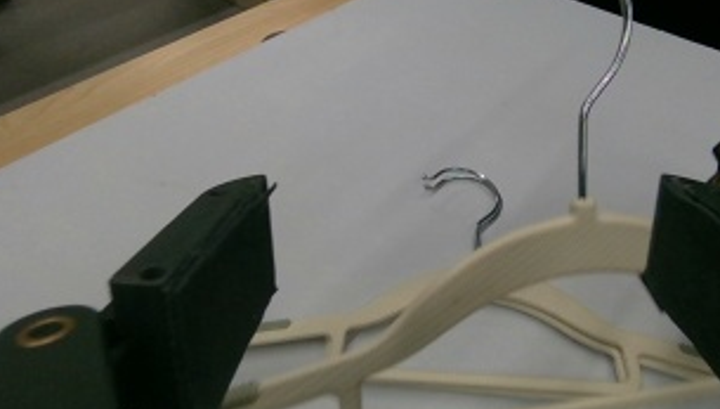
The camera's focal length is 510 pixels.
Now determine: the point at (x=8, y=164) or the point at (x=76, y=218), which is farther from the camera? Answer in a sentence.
The point at (x=8, y=164), it's more distant.
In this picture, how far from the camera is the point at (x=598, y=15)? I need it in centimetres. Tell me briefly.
50.4 cm, roughly.
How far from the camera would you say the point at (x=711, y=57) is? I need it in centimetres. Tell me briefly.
Maybe 44.3 cm.
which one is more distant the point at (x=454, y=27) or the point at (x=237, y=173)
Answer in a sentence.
I think the point at (x=454, y=27).
